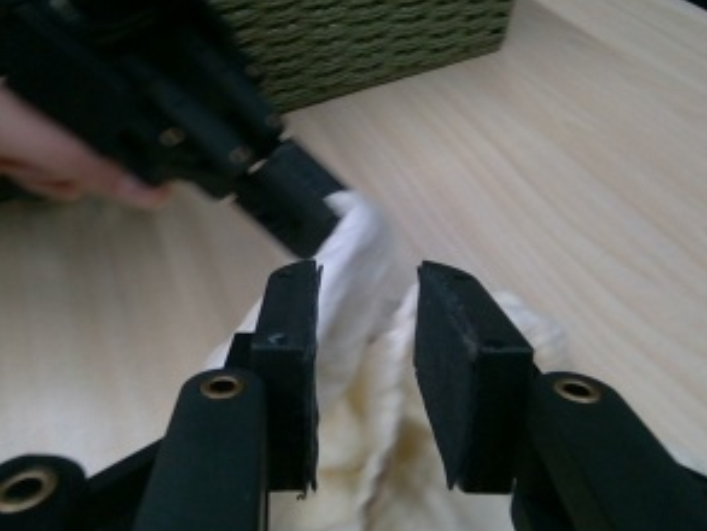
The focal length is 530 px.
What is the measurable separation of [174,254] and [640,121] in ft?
0.915

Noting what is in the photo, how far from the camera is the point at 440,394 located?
0.085 metres

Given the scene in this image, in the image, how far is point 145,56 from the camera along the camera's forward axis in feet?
0.525

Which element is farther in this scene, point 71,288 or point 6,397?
point 71,288

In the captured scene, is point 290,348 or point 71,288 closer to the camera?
point 290,348

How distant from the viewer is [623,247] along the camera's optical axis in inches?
10.36

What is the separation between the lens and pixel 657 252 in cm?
26.2

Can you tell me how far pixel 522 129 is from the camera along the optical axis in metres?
0.318

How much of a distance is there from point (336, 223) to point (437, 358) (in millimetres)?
94

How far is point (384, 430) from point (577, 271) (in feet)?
0.436

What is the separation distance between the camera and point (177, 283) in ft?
0.813

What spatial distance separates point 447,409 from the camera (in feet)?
0.266

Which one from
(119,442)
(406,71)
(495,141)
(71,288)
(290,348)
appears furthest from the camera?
(406,71)

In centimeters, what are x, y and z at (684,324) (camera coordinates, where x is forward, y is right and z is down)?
(23.7, 14.3, 2.6)

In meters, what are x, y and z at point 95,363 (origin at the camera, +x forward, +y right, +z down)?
(0.222, -0.113, 0.043)

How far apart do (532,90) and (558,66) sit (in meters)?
0.035

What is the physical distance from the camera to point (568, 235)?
26.8cm

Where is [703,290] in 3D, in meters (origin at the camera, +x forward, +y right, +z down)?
(0.248, 0.158, 0.011)

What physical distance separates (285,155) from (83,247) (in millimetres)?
150

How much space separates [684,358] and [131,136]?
0.230 m

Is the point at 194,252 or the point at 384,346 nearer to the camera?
the point at 384,346

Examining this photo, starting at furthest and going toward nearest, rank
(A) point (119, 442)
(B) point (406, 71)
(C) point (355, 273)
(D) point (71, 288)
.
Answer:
(B) point (406, 71)
(D) point (71, 288)
(A) point (119, 442)
(C) point (355, 273)

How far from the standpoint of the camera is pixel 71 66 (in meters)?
0.136
